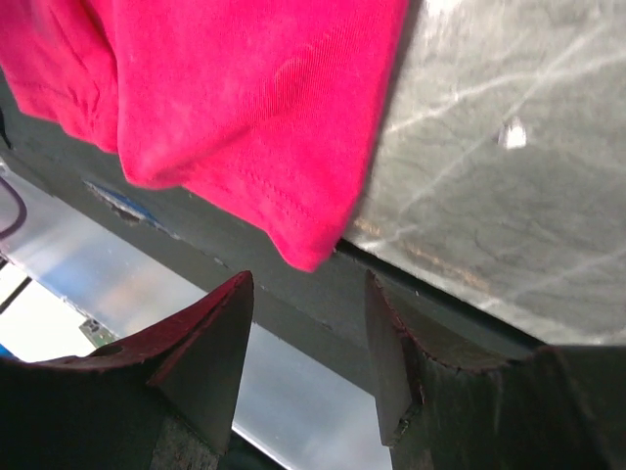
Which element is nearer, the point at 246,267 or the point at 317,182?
the point at 317,182

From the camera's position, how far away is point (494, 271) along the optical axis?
0.14 m

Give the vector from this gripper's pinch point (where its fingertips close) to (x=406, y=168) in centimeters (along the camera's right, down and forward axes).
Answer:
(3.4, -4.0, -1.9)

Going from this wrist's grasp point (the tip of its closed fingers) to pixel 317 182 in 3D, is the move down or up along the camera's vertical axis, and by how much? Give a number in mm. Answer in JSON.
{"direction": "up", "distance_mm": 37}

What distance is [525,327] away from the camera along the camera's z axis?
147mm

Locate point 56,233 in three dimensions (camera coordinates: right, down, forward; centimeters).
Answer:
(-29.4, 0.0, 42.3)

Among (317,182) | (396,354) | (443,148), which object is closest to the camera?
(396,354)

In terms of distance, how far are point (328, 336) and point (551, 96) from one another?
173mm

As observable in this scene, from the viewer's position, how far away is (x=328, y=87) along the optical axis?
0.381ft

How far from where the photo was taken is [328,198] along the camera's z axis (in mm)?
147

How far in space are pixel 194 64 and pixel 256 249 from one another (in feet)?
0.34

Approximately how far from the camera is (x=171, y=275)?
0.31 metres

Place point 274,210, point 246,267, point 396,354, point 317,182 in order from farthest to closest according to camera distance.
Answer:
point 246,267, point 274,210, point 317,182, point 396,354

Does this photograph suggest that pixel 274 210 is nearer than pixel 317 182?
No

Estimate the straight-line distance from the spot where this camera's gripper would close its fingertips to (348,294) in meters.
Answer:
0.05

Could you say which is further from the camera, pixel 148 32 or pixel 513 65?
pixel 148 32

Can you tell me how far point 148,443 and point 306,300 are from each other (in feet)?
0.50

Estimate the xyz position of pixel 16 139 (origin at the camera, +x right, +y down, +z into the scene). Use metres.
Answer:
(-0.244, -0.075, 0.306)

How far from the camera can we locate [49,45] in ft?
0.61

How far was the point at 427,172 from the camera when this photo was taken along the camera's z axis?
0.418 ft

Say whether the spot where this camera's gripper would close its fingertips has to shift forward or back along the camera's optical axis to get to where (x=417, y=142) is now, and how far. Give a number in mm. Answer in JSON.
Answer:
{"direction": "back", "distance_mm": 27}

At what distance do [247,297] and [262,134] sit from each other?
0.06 meters

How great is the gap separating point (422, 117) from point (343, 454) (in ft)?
1.16

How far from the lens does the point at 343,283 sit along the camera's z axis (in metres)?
0.19

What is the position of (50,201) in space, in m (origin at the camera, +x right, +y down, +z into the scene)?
(-0.255, -0.030, 0.360)

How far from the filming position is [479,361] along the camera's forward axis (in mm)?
63

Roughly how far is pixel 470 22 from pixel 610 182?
0.06 m
